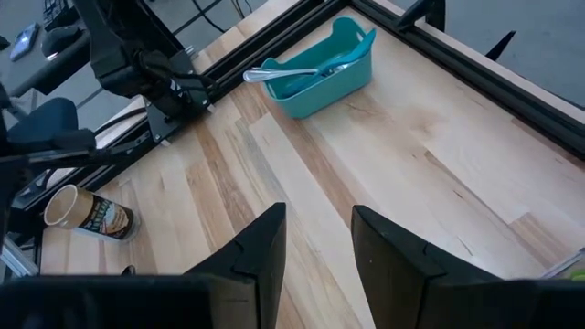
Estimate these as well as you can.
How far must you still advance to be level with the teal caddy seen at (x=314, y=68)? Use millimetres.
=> About 407 millimetres
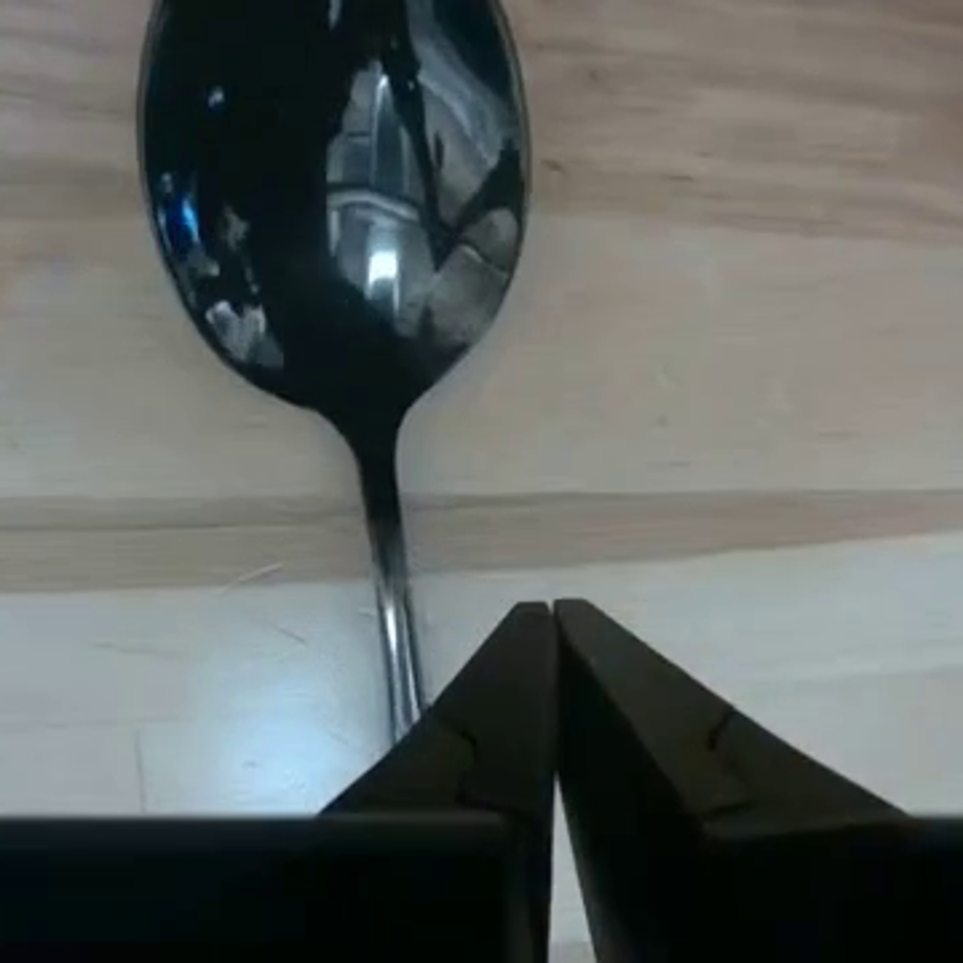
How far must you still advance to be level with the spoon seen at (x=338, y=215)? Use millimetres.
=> About 14 millimetres
